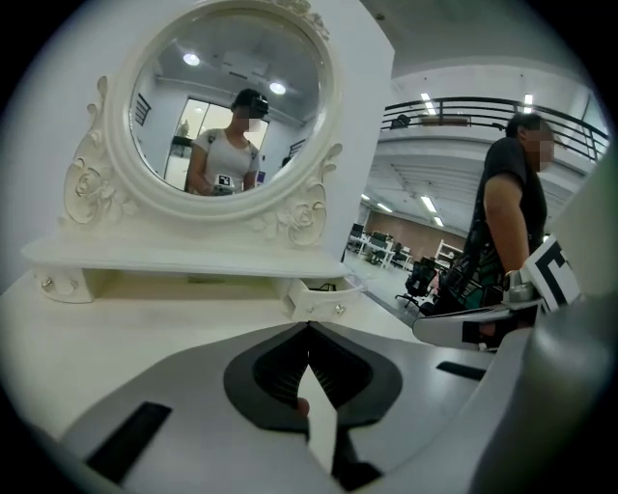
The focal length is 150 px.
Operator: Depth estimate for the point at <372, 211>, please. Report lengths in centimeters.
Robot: 485.9
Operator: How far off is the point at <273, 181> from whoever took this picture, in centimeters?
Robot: 30.4
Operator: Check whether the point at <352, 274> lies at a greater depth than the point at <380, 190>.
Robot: nope
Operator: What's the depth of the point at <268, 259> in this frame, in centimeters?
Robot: 30.4
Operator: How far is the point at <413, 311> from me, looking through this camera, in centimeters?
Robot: 251.9
